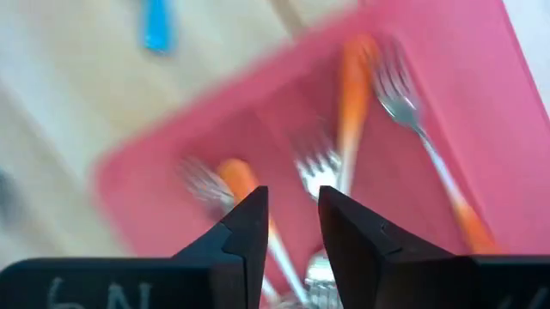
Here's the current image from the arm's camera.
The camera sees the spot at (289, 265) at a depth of 20.0 centimeters.
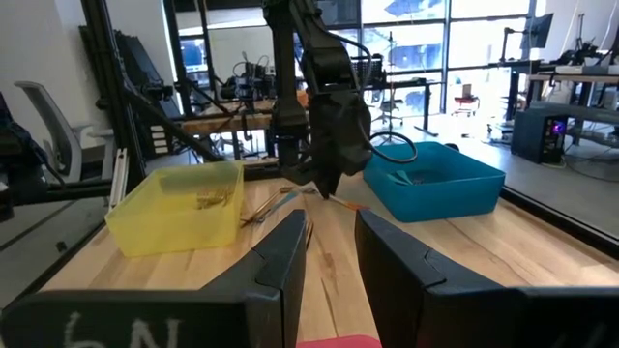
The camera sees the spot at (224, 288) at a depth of 5.7 centimeters.
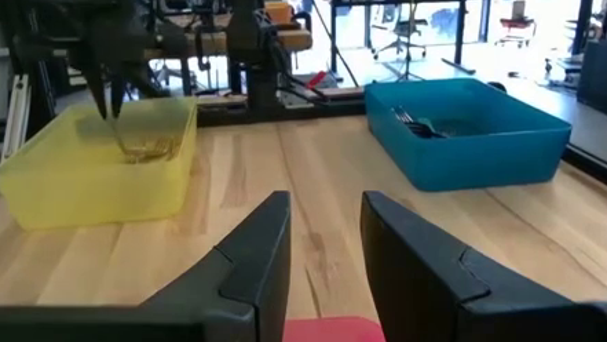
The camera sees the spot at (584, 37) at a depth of 356.2 centimeters.
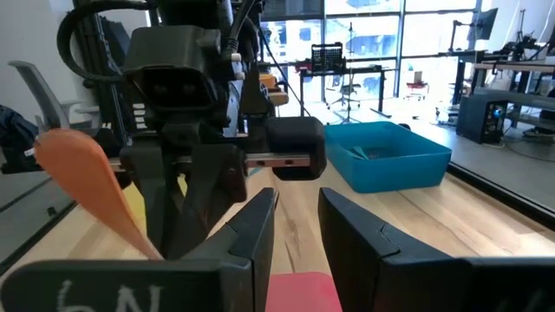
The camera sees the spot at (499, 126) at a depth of 295.4 centimeters.
